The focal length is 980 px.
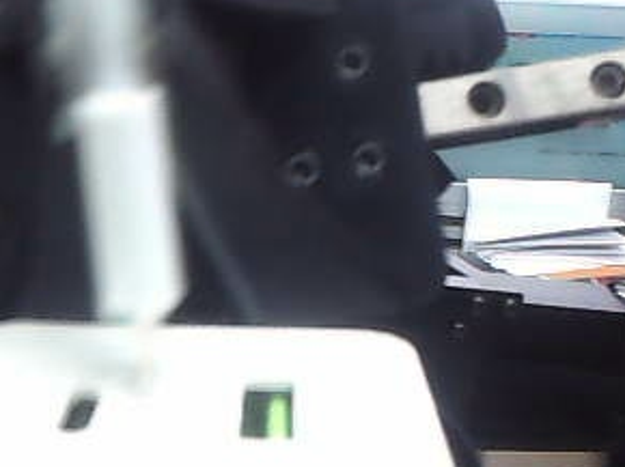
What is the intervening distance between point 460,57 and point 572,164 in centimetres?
191.6

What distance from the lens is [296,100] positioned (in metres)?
0.152

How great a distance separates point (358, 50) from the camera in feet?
0.499

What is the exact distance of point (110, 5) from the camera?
0.282ft

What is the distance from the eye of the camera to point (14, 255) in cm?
15.3

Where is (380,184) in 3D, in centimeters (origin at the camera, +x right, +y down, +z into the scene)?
(1.1, -0.8, 15.4)

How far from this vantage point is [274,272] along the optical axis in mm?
130

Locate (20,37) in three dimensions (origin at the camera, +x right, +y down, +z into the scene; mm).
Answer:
(-44, -30, 146)

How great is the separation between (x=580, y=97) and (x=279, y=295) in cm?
6.8

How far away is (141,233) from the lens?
0.084 m

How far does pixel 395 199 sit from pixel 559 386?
6.33 inches

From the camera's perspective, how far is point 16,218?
5.99 inches

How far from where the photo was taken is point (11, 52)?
148 mm

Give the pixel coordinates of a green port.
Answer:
(268,414)
